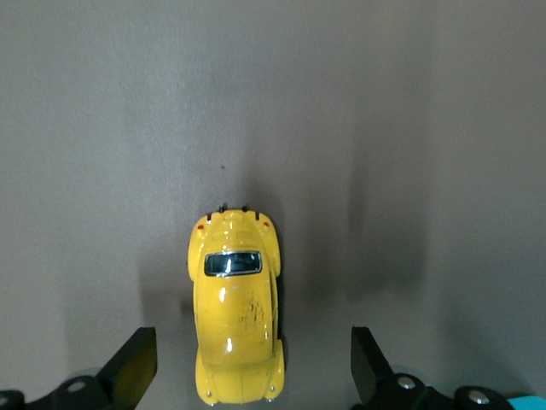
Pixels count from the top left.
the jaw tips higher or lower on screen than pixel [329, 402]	Higher
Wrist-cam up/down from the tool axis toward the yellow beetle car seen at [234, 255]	Up
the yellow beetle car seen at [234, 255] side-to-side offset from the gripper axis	Left: 0.8 cm
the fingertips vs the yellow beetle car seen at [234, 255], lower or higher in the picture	Lower
